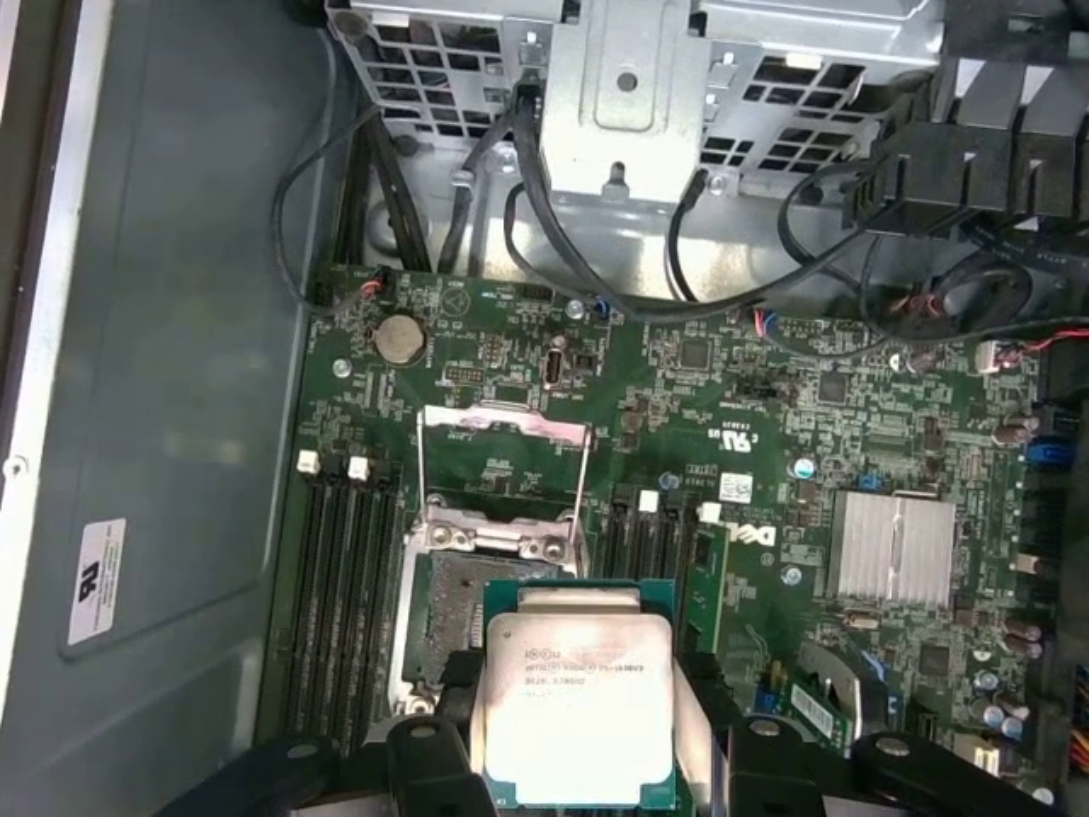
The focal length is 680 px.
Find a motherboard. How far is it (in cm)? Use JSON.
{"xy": [826, 502], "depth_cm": 27.6}
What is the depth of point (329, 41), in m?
0.275
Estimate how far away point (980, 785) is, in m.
0.095
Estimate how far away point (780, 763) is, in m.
0.098
